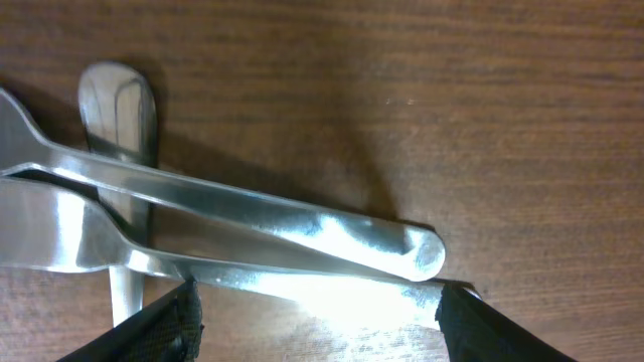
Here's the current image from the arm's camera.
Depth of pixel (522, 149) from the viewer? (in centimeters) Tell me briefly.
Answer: Relative to the camera, pixel (522, 149) sits at a depth of 11.1 centimetres.
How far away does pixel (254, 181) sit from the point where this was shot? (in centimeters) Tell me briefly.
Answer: Along the camera's viewing axis, pixel (254, 181) is 9.9 centimetres out.
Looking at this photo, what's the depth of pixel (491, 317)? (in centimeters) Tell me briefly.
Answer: Measured from the camera, pixel (491, 317) is 7.2 centimetres away.
